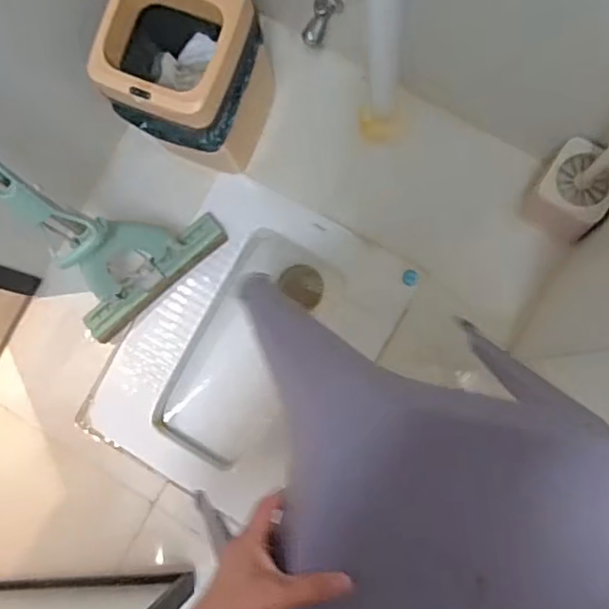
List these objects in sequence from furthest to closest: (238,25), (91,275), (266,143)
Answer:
(266,143) > (91,275) > (238,25)

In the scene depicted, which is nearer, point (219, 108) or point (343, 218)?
point (219, 108)

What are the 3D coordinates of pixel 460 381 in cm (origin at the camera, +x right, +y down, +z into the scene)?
(28.6, 14.5, 107.3)

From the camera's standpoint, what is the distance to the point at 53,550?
1125 mm

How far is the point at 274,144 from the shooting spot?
1.165 m

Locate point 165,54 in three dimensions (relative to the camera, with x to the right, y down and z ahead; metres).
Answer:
(-0.240, -0.423, 1.073)

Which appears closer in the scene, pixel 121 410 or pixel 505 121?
pixel 505 121

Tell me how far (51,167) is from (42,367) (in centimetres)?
38.8

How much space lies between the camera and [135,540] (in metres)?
1.119

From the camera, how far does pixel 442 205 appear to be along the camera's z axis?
1.078 metres

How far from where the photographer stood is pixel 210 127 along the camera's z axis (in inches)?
37.06

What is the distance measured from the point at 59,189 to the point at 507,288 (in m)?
0.856

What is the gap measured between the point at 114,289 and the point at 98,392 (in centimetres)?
22.0

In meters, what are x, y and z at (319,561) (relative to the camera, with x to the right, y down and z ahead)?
(0.012, 0.206, 0.450)

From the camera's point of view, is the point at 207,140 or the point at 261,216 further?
the point at 261,216

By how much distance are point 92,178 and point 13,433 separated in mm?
534

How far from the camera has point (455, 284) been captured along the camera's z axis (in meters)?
1.093

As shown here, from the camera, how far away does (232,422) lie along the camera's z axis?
1161 mm

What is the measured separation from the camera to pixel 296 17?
3.496ft

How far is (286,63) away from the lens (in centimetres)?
113.4

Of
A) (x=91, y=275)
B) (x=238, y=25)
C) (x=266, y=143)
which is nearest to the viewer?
(x=238, y=25)

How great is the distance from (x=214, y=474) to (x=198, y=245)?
1.464ft

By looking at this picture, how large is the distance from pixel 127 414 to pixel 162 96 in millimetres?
598
